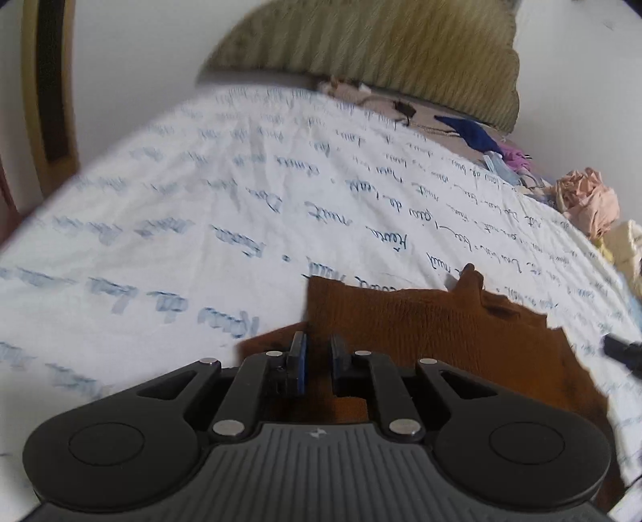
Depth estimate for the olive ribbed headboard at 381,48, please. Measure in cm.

88 centimeters

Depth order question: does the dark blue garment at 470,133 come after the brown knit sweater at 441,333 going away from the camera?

Yes

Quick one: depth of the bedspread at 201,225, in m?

0.21 meters

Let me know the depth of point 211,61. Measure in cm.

70 centimeters

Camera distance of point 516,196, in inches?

19 inches

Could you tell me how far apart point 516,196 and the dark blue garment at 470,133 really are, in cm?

61 centimeters

